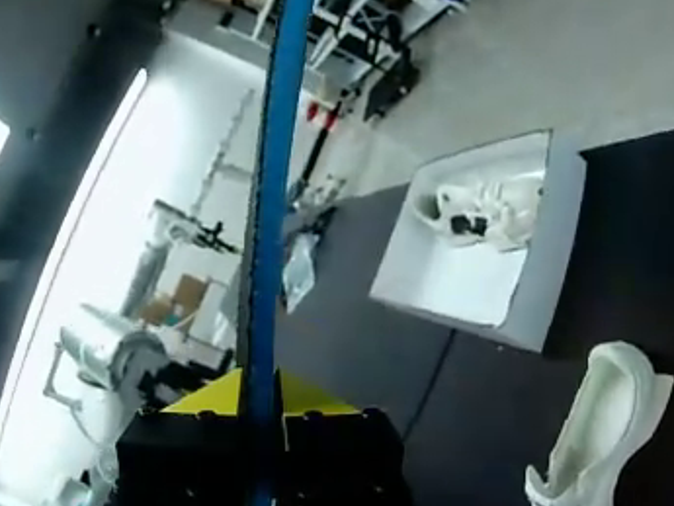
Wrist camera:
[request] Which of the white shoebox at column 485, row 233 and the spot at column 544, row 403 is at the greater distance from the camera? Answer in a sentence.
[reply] When the white shoebox at column 485, row 233 and the spot at column 544, row 403 are compared by camera distance, the farther is the white shoebox at column 485, row 233.
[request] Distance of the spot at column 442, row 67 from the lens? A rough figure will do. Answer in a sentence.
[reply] The estimated depth of the spot at column 442, row 67 from the camera is 3.0 m.
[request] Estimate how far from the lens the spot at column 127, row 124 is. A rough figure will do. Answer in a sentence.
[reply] In camera coordinates, the spot at column 127, row 124 has a depth of 4.3 m.
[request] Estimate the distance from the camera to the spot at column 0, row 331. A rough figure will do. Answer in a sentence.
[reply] The camera is separated from the spot at column 0, row 331 by 3.7 m.
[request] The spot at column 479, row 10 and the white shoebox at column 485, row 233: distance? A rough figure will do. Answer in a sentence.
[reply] Going straight from the spot at column 479, row 10 to the white shoebox at column 485, row 233 covers 2.8 m.
